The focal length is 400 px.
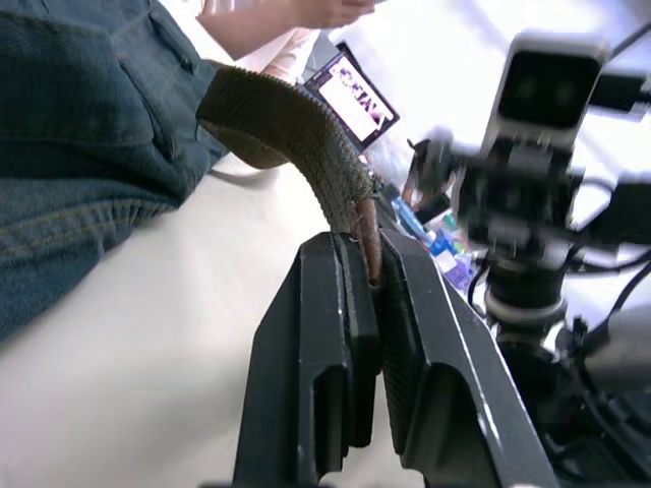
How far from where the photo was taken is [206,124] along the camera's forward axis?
134 mm

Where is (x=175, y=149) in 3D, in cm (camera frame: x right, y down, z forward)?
(-7.4, -4.7, 20.1)

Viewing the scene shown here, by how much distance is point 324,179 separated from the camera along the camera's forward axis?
0.324ft

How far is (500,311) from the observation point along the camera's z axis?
32.7cm

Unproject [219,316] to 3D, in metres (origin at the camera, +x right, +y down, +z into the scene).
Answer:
(-0.052, 0.037, 0.202)

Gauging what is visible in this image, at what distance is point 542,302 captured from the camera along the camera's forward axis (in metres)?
0.32

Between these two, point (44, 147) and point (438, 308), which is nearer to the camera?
point (438, 308)

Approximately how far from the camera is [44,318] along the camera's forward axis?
0.438 feet

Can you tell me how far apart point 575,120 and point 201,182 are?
9.11 inches

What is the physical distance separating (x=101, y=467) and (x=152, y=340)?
0.05m

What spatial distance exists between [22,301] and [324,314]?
105 millimetres

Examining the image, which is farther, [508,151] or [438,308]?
[508,151]

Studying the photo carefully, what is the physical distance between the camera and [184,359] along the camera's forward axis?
167 millimetres

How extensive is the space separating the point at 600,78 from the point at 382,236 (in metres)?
0.19

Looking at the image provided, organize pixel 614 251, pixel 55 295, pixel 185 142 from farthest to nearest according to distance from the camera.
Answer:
pixel 185 142, pixel 614 251, pixel 55 295

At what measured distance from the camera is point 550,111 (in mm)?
203

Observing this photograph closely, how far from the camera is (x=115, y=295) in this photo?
16.3 cm

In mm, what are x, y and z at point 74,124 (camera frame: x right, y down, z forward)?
(-91, -44, 147)

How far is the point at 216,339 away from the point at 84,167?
0.308 feet

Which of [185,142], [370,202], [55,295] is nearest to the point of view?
[370,202]

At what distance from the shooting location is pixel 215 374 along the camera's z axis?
6.85 inches

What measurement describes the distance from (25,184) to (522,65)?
0.741 ft

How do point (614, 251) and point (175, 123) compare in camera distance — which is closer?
point (614, 251)
